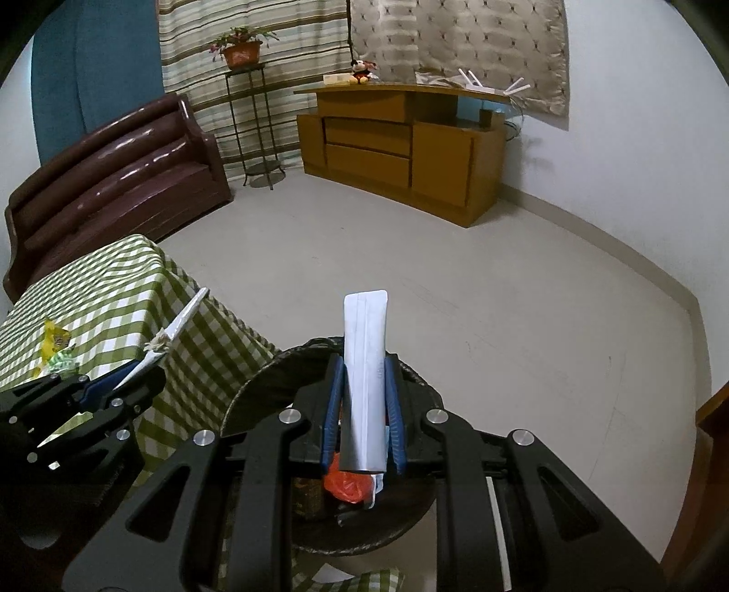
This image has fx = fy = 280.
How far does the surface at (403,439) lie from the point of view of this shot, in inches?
About 2.7in.
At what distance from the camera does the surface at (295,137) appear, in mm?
About 1849mm.
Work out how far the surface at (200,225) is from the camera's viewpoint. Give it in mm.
About 1511mm.
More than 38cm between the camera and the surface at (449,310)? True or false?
True.
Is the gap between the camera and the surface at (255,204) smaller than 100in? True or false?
True.
